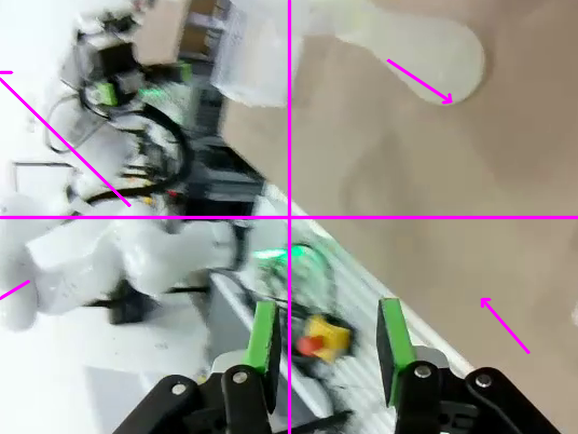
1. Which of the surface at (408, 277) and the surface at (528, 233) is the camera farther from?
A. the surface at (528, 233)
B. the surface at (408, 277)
B
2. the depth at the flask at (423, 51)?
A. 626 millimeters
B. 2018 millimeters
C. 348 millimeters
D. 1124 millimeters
C
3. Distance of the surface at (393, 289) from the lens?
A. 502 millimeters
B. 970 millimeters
A
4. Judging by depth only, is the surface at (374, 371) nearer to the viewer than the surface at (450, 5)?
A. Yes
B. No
B
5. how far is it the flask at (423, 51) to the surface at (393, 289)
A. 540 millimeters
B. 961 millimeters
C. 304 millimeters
C
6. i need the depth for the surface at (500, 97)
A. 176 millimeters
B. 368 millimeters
B
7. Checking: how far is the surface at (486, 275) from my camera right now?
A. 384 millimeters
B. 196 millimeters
A
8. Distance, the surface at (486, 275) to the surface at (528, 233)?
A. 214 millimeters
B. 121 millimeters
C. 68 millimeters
C
